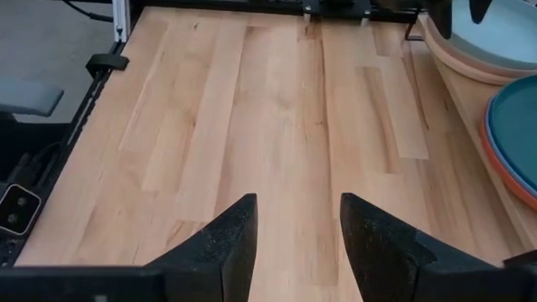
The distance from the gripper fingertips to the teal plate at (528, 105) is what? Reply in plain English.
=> The fingertips are 15.3 in from the teal plate at (528, 105).
